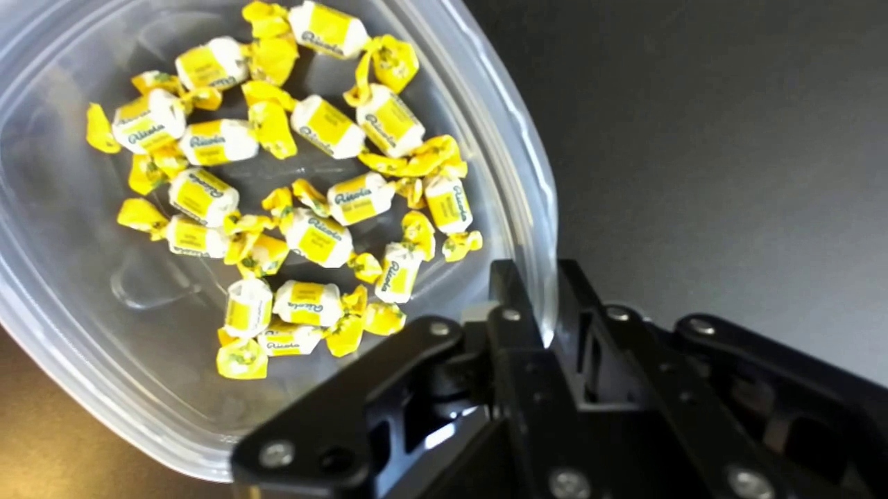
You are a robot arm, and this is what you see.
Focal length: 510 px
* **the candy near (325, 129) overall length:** 27 millimeters.
